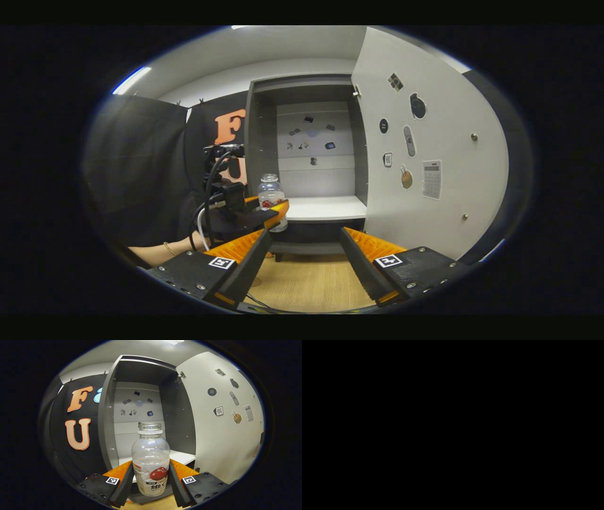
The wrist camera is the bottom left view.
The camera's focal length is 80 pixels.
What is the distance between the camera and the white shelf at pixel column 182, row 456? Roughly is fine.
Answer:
0.33 metres
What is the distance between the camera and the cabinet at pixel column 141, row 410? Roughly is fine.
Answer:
0.50 metres
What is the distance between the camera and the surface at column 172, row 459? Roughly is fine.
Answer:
0.13 metres
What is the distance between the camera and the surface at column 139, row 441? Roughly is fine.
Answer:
0.11 metres
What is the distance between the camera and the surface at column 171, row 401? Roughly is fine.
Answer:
0.45 metres
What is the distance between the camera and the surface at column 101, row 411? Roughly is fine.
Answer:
0.15 metres
